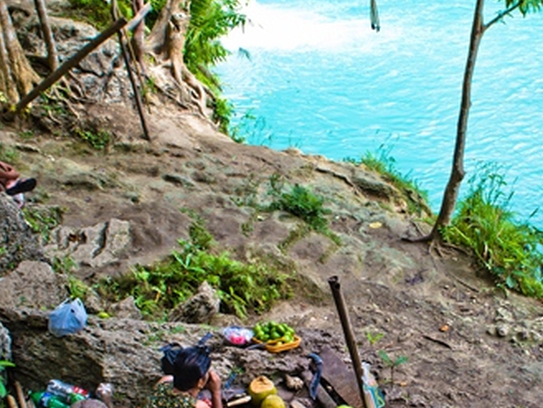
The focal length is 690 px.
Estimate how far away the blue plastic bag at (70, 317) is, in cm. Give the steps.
Edge pixels: (48, 317), (87, 317)
Actual size ≈ 23.9 cm
Apparent size = 87 - 48 = 39 px
Distance from the camera = focal length * actual size / apparent size = 690 * 23.9 / 39 = 422.8 cm
